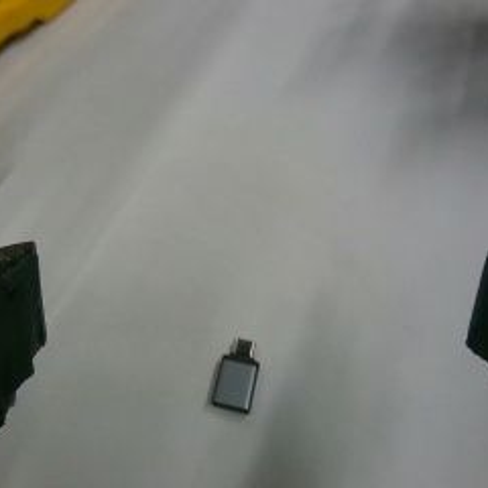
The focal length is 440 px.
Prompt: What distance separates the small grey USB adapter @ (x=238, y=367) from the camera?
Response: Along the camera's viewing axis, the small grey USB adapter @ (x=238, y=367) is 16.3 cm out.

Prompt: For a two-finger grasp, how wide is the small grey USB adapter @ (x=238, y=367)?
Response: The span of the small grey USB adapter @ (x=238, y=367) from edge to edge is 1.4 cm.

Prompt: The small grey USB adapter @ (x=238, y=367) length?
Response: Taking its longest dimension, the small grey USB adapter @ (x=238, y=367) measures about 2.6 cm.

